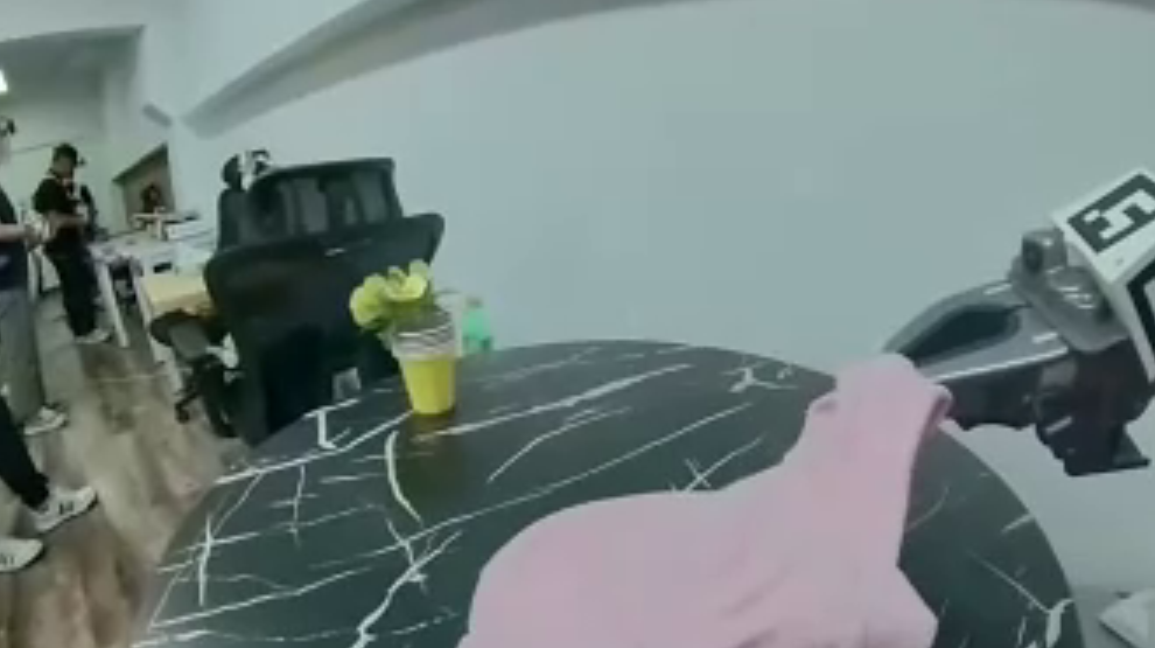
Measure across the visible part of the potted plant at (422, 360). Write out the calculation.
True span ≈ 17.2 cm
Edge pixels: (382, 274), (446, 410)
Apparent span = √((446 − 382)² + (410 − 274)²) = 150 px
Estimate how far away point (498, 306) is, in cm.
149.8
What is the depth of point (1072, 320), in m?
0.23
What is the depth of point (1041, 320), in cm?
24.1
